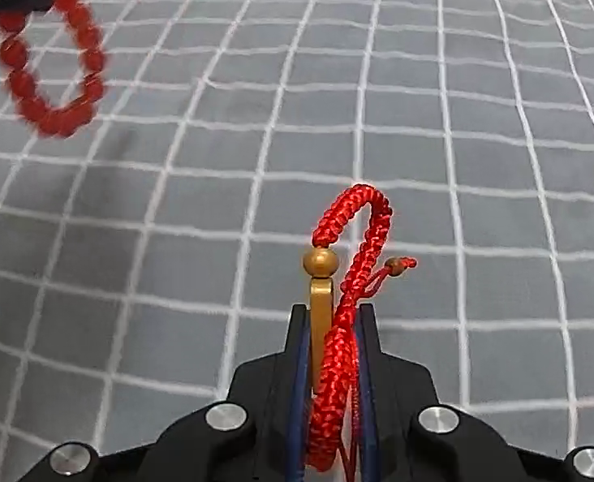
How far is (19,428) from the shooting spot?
0.189m

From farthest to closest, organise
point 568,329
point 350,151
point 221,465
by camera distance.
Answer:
point 350,151
point 568,329
point 221,465

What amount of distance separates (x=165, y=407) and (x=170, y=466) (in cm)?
13.9

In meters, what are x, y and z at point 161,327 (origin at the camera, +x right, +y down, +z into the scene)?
(-0.060, 0.038, 0.213)

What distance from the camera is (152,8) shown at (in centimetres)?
36.3

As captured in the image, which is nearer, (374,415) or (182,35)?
(374,415)

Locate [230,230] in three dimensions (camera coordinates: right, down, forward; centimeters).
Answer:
(-3.2, -0.5, 23.8)

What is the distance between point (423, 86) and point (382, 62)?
33 mm

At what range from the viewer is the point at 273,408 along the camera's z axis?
8.1cm

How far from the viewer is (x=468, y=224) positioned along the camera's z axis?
0.234 meters

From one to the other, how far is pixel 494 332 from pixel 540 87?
180mm

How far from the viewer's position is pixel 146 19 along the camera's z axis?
0.353 m

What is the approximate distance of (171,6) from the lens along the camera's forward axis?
362 millimetres

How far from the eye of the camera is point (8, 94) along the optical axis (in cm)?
31.0

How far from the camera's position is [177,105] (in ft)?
0.951

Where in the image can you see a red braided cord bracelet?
(347,312)

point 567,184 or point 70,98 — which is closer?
point 567,184

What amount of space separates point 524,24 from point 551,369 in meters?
0.275
